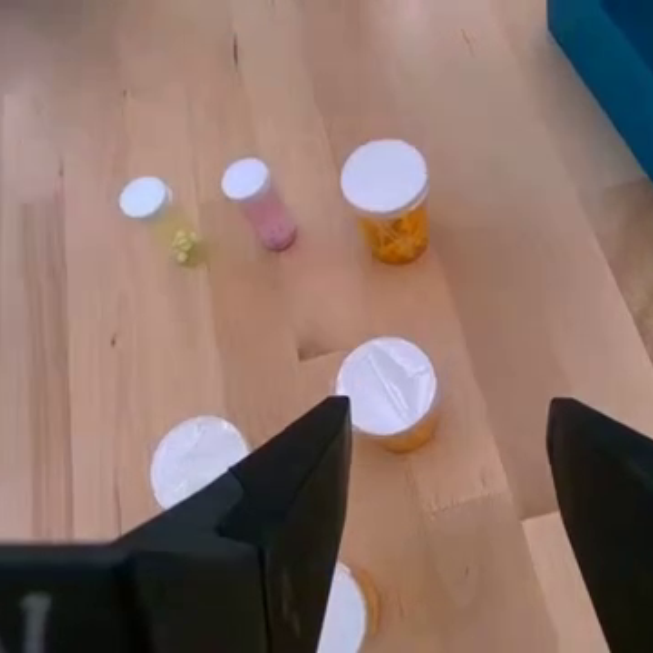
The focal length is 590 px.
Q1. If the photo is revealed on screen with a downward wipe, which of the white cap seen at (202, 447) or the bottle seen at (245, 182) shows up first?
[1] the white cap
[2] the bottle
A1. [2] the bottle

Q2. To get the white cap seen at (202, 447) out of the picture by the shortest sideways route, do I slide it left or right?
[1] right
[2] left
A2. [2] left

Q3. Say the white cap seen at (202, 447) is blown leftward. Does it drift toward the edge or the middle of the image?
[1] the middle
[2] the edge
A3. [2] the edge

